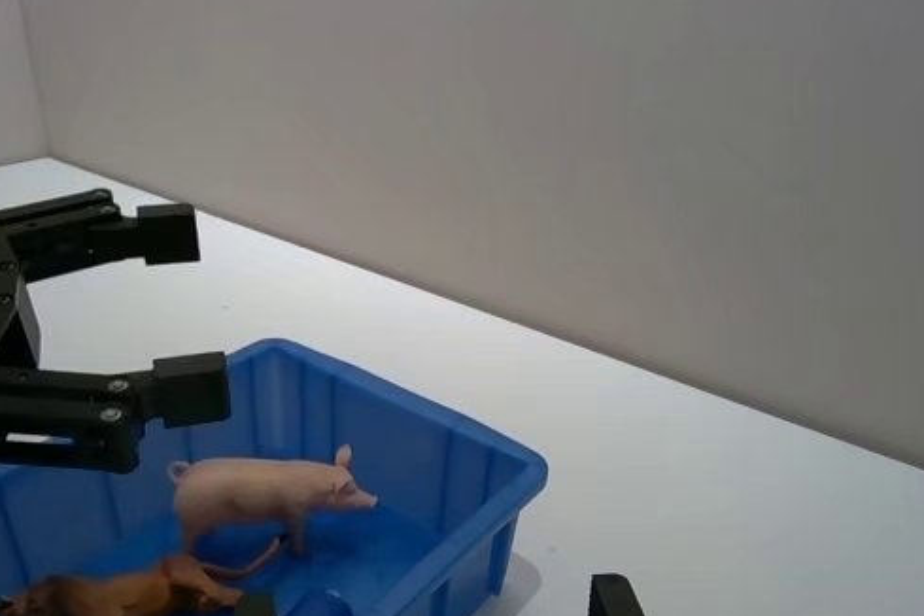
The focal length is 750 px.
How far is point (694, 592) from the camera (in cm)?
36.2
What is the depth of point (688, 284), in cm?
50.2
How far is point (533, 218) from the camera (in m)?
0.551
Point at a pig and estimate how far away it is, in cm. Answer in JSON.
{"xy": [220, 490], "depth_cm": 33.9}
